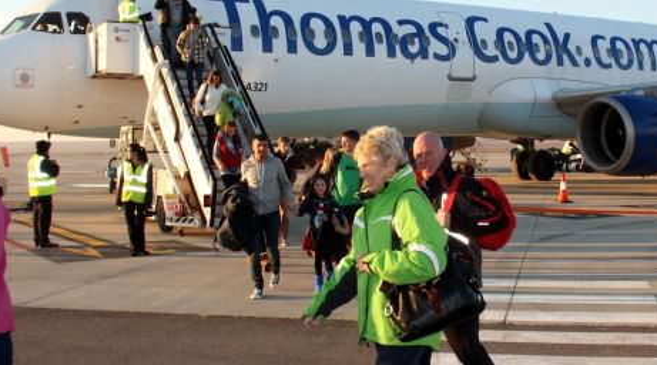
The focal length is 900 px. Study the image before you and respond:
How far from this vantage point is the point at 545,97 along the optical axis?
63.5ft

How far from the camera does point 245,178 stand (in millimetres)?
8610

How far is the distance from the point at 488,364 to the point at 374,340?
1.11 m

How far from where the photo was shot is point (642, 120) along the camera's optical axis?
1700 cm

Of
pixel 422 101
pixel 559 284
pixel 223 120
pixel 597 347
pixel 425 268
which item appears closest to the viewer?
pixel 425 268

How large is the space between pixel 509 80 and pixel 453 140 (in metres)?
2.78

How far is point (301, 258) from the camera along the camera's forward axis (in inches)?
420

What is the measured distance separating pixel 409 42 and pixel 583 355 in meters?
12.0

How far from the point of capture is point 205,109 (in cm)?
1242

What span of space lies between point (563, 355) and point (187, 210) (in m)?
7.47

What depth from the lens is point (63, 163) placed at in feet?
194

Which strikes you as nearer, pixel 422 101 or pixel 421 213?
pixel 421 213

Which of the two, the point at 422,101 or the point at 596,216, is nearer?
the point at 596,216

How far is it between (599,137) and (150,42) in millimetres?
9577

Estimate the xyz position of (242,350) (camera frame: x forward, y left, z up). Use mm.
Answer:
(6406, 599, -1176)

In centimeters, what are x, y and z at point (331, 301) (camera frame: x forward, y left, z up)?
(412, -1, -54)

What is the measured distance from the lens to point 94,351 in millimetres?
6420

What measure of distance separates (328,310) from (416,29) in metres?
14.2

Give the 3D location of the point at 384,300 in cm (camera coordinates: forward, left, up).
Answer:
(388, -24, -50)

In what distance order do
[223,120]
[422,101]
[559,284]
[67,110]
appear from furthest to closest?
[422,101] > [67,110] > [223,120] > [559,284]

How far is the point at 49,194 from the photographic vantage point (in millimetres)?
11459

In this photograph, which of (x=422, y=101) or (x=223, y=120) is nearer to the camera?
(x=223, y=120)

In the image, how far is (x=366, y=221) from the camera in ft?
12.9
